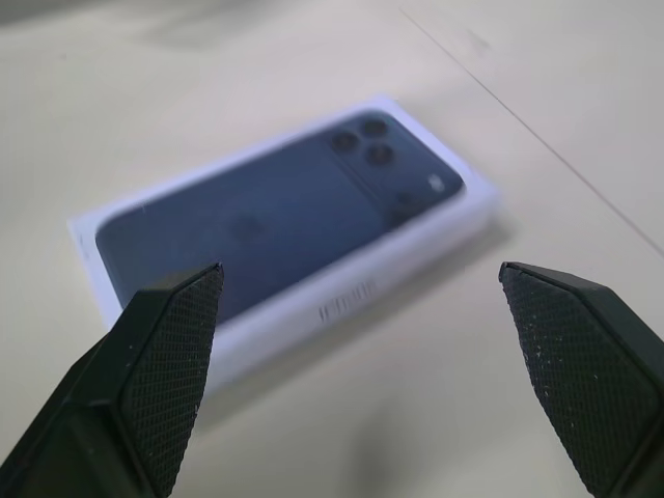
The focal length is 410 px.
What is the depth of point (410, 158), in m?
0.206
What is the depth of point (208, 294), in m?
0.091
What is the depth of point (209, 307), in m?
0.090
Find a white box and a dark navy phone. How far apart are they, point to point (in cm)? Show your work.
White box: at (335, 293), depth ≈ 16.6 cm
Dark navy phone: at (333, 166), depth ≈ 20.1 cm
Gap across the image ≈ 5.8 cm
Depth gap = 20.1 − 16.6 = 3.5 cm
Total distance = √(gap across the image² + depth gap²) = √(5.8² + 3.5²) = 6.8 cm
